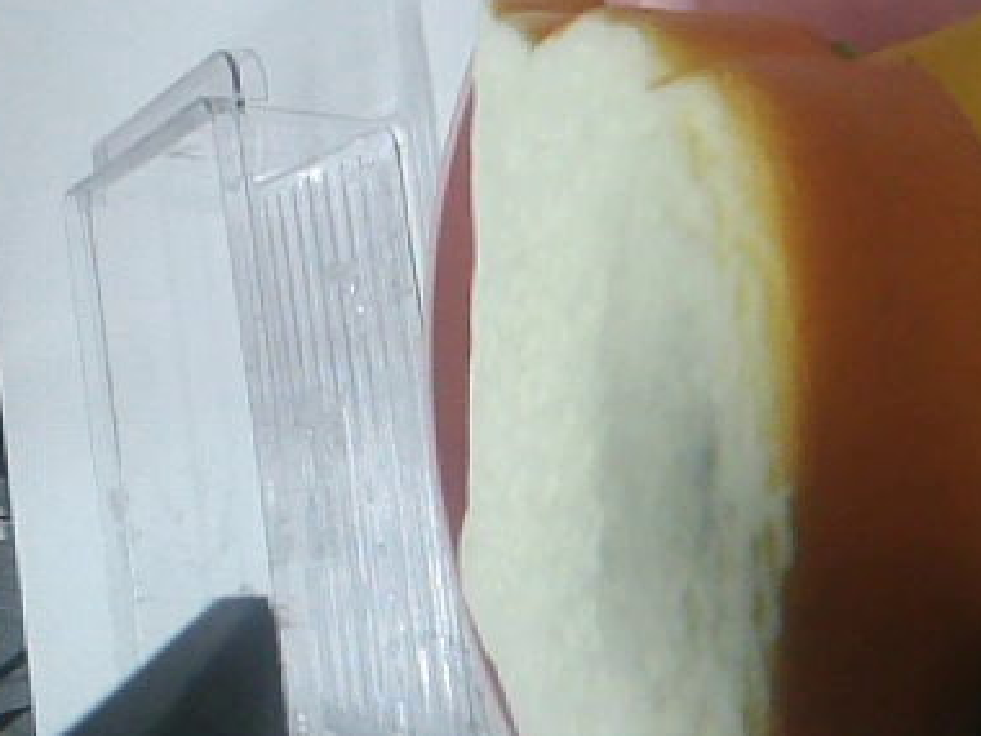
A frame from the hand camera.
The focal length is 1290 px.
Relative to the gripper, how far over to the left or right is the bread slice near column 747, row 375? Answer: 0.5 in right
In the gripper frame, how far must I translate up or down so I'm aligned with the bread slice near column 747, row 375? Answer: 1.4 in up
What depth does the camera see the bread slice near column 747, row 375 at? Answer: about 3.8 in
